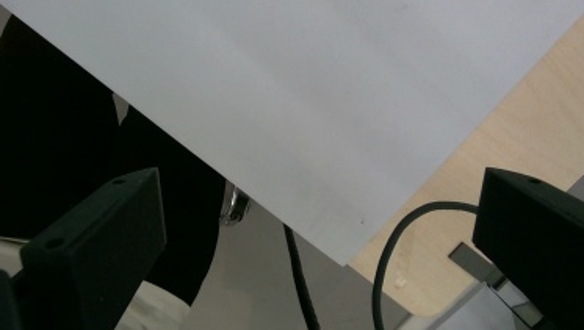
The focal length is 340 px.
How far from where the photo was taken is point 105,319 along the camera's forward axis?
0.068 m

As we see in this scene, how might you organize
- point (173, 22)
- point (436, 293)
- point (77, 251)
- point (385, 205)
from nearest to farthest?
1. point (77, 251)
2. point (173, 22)
3. point (385, 205)
4. point (436, 293)

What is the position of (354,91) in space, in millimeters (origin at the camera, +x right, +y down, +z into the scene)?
(54, -64, 296)

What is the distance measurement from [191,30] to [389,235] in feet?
0.870

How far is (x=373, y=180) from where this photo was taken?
313 millimetres

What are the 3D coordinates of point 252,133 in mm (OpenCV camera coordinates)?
(-35, -28, 303)

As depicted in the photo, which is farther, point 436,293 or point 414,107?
point 436,293

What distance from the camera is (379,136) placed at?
0.999 feet

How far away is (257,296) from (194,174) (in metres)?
0.760

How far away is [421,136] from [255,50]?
0.164m

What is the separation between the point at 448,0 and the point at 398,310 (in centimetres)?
110.8

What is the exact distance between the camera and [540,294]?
0.261 feet

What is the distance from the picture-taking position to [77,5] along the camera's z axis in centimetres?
27.9

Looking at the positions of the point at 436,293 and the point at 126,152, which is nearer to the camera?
the point at 436,293

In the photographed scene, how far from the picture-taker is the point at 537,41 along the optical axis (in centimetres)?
28.8

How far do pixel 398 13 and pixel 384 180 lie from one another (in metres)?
0.144

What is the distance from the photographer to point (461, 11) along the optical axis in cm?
28.2

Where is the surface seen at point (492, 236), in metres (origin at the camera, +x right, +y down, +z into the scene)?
(0.055, 0.020, 0.094)

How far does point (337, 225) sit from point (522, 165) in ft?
0.619

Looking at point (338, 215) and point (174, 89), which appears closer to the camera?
point (174, 89)

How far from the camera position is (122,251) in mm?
73

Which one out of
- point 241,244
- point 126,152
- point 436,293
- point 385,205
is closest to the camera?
point 385,205

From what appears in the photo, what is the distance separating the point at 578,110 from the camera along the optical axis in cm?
32.0
